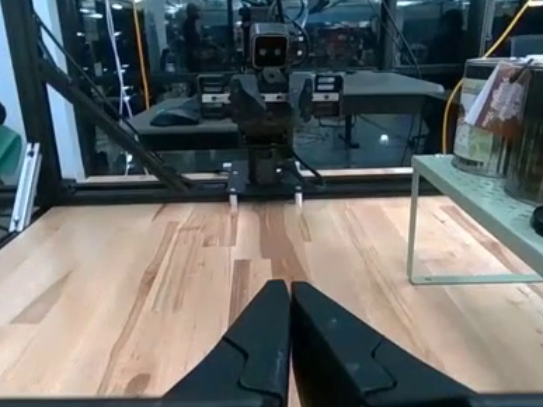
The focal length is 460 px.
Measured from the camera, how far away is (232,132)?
1.09m

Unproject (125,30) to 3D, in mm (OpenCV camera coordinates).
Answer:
(-1123, -1328, 3475)

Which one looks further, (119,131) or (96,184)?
(96,184)

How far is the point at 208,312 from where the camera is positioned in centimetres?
44.4

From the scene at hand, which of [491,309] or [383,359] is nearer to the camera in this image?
[383,359]

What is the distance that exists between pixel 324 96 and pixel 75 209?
446 millimetres

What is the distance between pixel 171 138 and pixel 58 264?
0.60 metres

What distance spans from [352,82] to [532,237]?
1.03 meters

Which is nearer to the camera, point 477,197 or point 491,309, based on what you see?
point 477,197

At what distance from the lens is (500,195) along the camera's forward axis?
340mm

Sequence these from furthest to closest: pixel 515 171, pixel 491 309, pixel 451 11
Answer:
pixel 451 11 > pixel 491 309 > pixel 515 171

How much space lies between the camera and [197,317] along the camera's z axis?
434 millimetres

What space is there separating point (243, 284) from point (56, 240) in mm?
297

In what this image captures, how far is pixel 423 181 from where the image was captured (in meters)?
0.78

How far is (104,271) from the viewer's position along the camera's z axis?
529 millimetres

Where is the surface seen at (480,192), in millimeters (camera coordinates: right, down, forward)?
(155, -8, 345)

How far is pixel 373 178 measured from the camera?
0.82 meters

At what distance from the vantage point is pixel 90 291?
1.583ft

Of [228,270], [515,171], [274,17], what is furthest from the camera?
[274,17]

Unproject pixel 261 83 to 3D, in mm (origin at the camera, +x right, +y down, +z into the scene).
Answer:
(-13, -152, 582)

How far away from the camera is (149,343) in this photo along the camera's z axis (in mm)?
395

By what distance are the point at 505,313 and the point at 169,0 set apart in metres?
3.47

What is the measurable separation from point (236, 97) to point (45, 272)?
31.2cm
